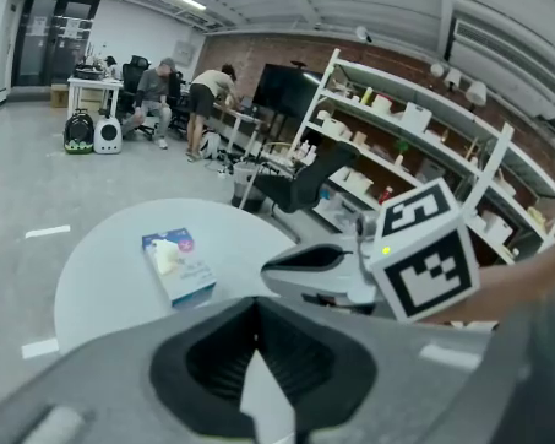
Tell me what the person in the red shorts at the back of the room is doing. The shorts are dark, not red; they're bending over a desk.
Which one is deeper in the image, point (308, 122) or the box at (177, 267)? Point (308, 122).
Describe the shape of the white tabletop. The white tabletop is round.
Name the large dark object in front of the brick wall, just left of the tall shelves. It is a large black screen, like a television or monitor.
